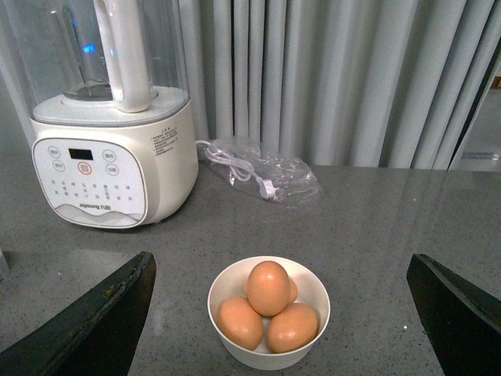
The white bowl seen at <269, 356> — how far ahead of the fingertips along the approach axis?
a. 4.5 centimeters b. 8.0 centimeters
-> b
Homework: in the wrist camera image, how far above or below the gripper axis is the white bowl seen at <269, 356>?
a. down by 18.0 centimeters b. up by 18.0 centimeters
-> a
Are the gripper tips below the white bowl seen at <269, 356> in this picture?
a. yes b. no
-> b
